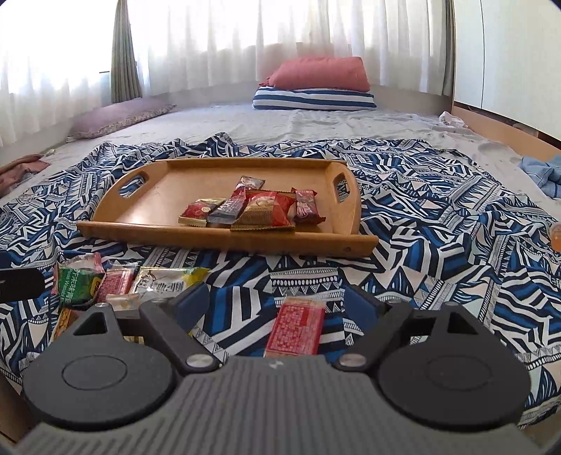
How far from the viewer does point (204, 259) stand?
264mm

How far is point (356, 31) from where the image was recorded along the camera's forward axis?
50.19 inches

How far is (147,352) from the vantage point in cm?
5.5

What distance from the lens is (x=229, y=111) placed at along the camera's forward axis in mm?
1246

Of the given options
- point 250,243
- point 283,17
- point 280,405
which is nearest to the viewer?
point 280,405

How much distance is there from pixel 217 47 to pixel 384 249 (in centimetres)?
174.7

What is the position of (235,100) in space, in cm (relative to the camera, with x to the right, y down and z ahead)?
(-28.6, -83.3, 161.3)

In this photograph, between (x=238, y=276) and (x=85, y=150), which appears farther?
(x=85, y=150)

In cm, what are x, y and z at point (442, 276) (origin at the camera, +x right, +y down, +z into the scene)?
(16.3, 5.2, 21.9)

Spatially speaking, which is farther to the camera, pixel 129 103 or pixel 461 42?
pixel 129 103

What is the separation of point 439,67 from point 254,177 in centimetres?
169.3

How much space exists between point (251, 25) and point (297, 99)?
28.15 inches

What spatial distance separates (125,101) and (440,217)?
182.3 cm

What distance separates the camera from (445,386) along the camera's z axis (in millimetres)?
41

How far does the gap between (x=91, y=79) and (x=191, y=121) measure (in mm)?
988

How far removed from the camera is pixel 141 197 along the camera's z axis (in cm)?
38.4

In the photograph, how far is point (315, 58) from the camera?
50.16 inches

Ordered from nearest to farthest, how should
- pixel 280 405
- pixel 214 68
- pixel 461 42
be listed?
pixel 280 405 → pixel 461 42 → pixel 214 68

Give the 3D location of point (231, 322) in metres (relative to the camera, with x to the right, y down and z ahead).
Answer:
(-0.036, 0.078, 0.194)

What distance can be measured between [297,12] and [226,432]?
1853 millimetres

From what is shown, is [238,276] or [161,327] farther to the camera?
[238,276]

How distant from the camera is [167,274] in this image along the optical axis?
0.22 metres

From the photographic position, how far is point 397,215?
1.072 ft
